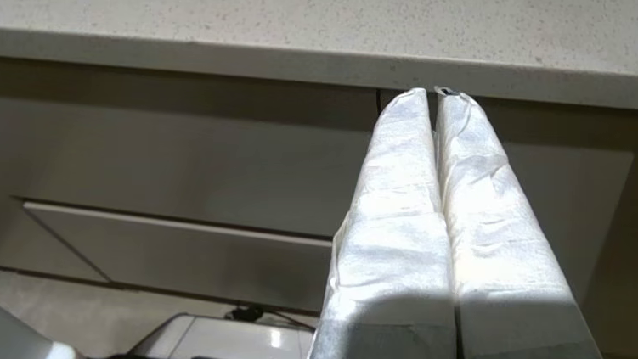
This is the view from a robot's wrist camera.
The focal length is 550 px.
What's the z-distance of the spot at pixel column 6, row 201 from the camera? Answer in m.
Approx. 0.848 meters
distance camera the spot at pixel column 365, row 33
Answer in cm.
Approx. 41.2 centimeters
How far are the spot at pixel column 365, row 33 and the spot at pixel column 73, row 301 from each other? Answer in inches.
Approx. 39.8 inches
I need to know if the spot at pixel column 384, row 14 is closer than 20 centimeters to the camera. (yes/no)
No
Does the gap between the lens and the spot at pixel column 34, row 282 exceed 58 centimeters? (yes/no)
Yes
